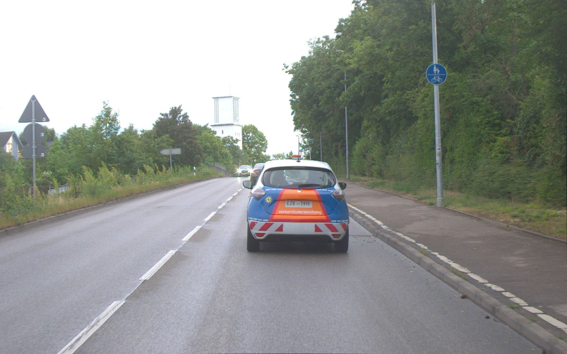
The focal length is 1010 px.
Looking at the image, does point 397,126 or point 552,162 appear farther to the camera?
point 397,126

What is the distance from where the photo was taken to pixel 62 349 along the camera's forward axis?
324 inches

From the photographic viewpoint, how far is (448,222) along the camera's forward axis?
75.0ft

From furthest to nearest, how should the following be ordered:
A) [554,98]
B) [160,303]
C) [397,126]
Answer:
[397,126], [554,98], [160,303]

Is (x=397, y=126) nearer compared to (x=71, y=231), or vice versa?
(x=71, y=231)

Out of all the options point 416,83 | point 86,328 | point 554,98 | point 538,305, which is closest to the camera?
point 86,328

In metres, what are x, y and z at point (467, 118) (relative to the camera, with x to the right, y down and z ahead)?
(6.76, -1.99, 36.78)

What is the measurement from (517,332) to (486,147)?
23.5 meters

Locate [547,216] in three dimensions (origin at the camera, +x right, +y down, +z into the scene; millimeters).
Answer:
(5572, 892, 21189)

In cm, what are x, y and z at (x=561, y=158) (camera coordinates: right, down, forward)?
(600, -32, 2174)

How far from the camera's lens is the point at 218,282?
510 inches

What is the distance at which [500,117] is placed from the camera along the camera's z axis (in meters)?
32.1

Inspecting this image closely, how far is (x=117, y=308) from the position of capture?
10.5 m

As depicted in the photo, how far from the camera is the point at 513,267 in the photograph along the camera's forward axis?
13.6 metres

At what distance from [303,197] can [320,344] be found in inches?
294

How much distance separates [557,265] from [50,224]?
1351 centimetres

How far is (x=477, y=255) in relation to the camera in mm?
15273

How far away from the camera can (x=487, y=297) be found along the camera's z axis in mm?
10882

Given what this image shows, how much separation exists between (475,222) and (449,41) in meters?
13.1

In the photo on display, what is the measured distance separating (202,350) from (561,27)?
16.1m

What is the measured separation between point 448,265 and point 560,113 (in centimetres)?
874

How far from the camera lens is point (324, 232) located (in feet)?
52.0

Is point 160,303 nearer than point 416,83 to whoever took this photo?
Yes
